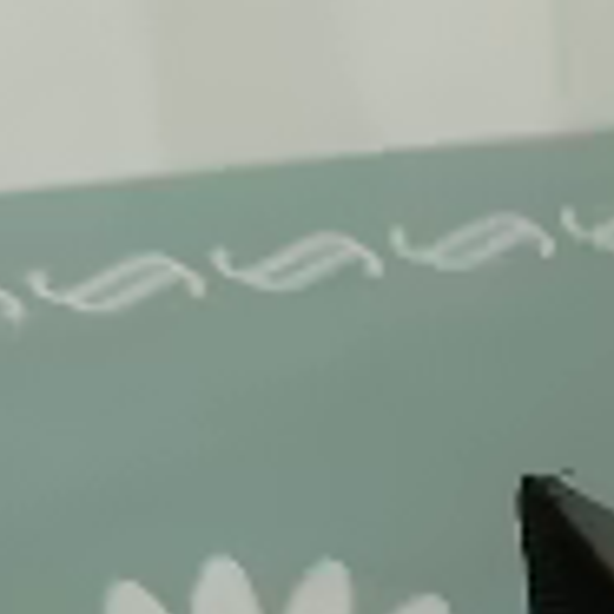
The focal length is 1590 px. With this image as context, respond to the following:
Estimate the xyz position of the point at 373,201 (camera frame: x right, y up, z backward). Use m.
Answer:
(0.013, 0.020, -0.306)

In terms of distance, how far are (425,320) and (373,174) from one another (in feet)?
0.100

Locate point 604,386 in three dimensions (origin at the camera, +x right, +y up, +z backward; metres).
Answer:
(0.059, -0.016, -0.321)

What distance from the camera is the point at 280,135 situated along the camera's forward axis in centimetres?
30.0

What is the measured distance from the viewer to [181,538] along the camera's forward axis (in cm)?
30.6

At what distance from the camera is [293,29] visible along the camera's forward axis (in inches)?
11.73

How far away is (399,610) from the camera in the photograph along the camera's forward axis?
317mm

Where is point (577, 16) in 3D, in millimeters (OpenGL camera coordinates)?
(52, 56, -309)

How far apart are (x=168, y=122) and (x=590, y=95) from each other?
8.3 centimetres

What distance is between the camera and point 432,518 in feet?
1.039

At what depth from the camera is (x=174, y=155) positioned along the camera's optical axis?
0.973 feet

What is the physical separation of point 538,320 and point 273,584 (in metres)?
0.074

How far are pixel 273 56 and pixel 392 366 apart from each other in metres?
0.064

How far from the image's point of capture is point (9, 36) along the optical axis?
0.287 meters

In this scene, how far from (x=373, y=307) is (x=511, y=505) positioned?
0.163 feet

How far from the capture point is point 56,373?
0.297 meters

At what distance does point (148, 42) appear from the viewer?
293mm
